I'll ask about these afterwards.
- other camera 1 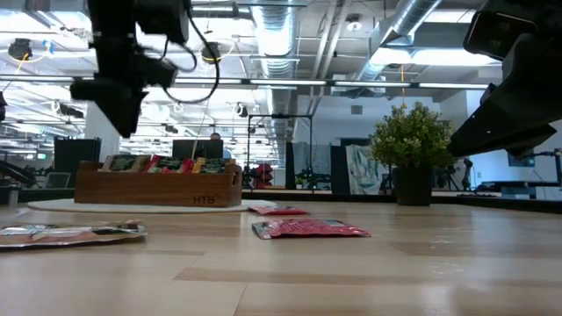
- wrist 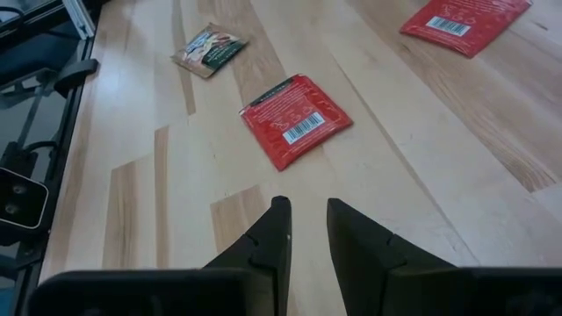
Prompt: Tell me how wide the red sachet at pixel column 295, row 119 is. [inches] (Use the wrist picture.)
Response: 2.5 in

